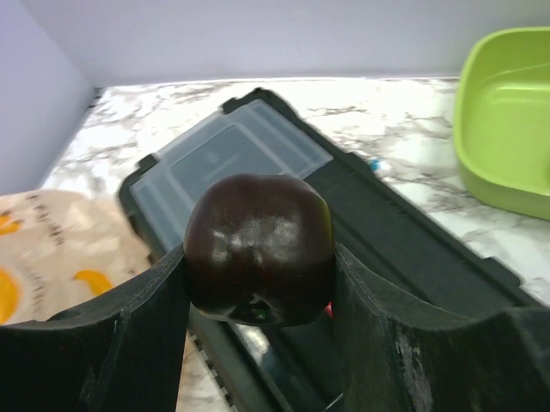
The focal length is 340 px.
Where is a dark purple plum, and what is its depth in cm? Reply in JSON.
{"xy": [258, 249], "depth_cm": 11.2}
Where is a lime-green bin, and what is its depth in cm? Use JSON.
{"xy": [507, 129], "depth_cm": 47.3}
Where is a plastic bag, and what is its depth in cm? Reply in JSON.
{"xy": [43, 249], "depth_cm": 35.0}
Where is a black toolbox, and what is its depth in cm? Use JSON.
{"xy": [249, 154], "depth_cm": 27.8}
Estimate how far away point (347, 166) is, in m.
0.252
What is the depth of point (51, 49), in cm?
69.6
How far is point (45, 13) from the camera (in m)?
0.647
